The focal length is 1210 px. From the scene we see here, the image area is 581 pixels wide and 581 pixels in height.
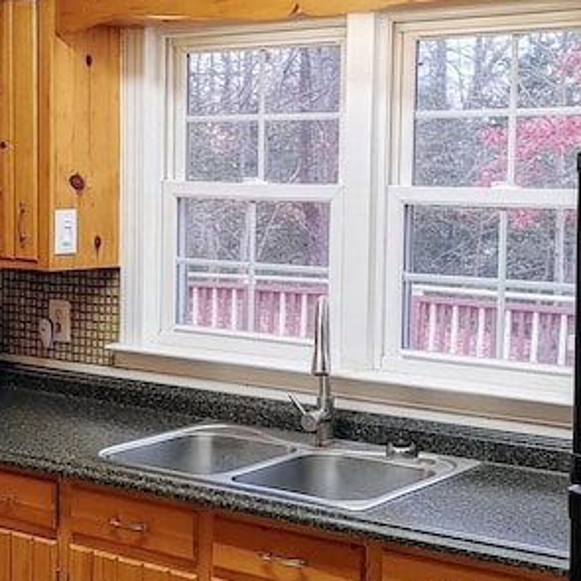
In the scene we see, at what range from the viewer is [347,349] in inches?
127

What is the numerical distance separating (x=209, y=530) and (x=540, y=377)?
2.94ft

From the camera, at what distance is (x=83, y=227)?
3482 millimetres

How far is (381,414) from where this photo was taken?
3.10m

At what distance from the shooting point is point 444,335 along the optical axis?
315 centimetres

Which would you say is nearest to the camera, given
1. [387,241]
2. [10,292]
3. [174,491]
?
[174,491]

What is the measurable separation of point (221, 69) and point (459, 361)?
1.09m

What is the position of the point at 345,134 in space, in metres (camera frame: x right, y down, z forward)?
(0.14, -0.41, 3.18)

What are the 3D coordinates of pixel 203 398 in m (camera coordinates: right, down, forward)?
(-0.24, 0.30, 3.37)

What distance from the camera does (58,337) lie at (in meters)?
3.78

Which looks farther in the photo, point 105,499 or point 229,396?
point 229,396

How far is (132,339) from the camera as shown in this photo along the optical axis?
364 cm

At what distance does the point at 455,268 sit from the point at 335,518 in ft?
3.00

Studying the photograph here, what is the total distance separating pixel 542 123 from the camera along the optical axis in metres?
2.96

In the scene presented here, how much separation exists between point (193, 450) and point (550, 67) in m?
1.32

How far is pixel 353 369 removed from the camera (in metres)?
3.21

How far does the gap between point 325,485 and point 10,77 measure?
1.45 m

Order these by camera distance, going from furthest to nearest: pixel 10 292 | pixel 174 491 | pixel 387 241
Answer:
pixel 10 292, pixel 387 241, pixel 174 491

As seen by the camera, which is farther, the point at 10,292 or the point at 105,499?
the point at 10,292

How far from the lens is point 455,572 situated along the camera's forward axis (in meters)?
2.34

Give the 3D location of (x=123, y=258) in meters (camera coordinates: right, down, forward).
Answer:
(-0.50, -0.09, 3.61)

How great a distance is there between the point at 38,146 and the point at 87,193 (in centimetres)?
21

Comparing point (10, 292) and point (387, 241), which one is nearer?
point (387, 241)
